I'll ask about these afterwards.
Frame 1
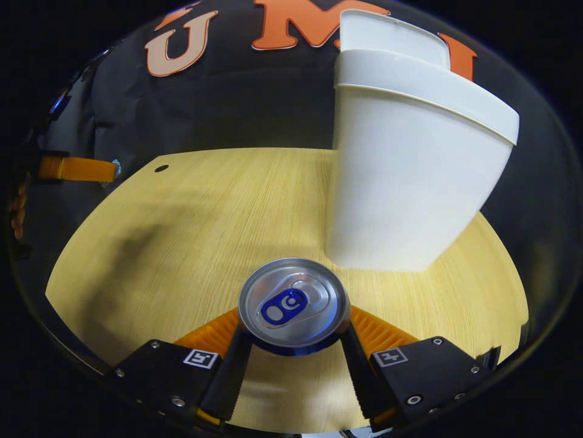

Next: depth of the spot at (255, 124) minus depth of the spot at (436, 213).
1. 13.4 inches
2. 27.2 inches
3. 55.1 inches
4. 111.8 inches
1. 13.4 inches
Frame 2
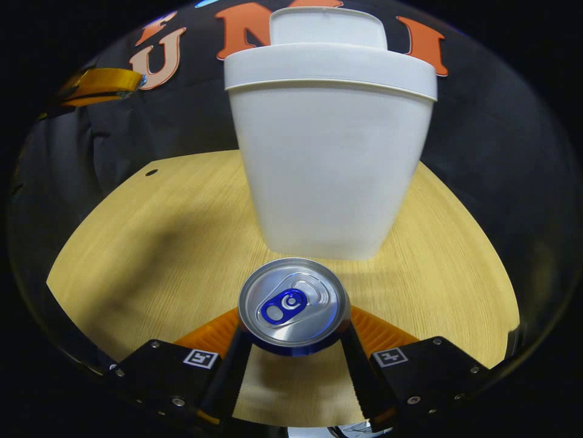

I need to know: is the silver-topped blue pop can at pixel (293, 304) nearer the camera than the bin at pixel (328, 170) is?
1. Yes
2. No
1. Yes
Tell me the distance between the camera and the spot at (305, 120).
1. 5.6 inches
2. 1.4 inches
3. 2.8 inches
1. 5.6 inches
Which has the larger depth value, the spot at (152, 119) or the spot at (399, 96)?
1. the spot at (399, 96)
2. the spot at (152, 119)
2. the spot at (152, 119)
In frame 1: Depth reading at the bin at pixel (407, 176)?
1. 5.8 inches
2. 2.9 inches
1. 5.8 inches
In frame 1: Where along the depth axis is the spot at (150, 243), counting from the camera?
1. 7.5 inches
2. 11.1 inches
2. 11.1 inches
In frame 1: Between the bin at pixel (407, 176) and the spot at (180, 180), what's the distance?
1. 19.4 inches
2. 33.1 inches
1. 19.4 inches
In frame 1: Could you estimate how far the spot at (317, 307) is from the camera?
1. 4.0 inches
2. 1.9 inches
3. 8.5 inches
1. 4.0 inches
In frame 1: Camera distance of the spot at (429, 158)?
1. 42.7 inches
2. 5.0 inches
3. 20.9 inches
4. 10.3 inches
2. 5.0 inches
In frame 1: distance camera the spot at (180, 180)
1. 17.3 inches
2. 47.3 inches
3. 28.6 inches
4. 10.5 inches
1. 17.3 inches
